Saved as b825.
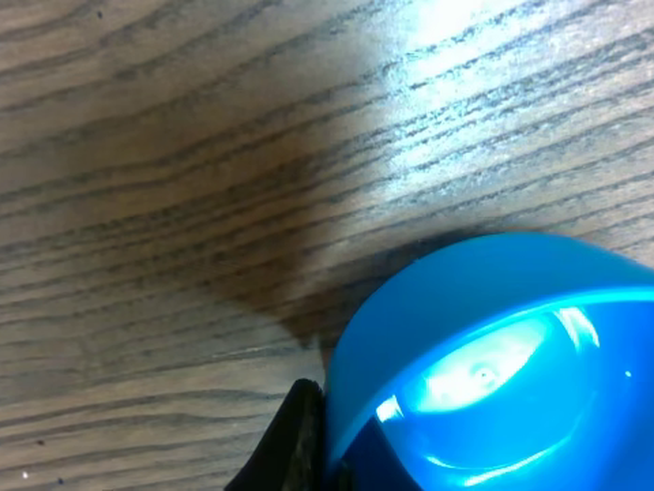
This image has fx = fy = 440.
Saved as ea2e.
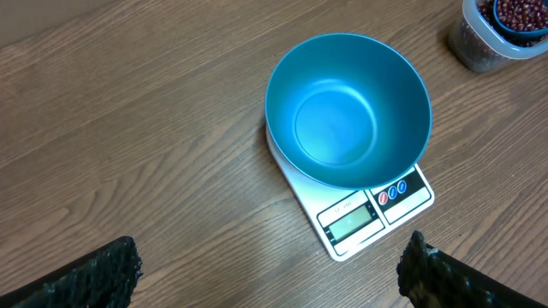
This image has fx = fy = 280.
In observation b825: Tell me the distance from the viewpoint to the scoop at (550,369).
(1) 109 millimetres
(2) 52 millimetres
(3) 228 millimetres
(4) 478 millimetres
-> (1) 109 millimetres
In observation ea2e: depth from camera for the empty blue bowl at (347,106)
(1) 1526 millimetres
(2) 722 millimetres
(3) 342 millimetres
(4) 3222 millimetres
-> (3) 342 millimetres
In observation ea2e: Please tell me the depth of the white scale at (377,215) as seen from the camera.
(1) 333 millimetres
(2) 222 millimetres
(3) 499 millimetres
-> (1) 333 millimetres
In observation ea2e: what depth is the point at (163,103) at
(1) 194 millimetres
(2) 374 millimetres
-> (2) 374 millimetres
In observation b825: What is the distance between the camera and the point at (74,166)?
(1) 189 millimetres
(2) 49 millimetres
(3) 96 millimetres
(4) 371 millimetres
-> (3) 96 millimetres
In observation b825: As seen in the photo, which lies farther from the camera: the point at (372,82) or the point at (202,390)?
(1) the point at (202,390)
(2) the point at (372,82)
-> (1) the point at (202,390)
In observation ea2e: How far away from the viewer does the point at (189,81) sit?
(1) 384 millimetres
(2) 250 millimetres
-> (1) 384 millimetres
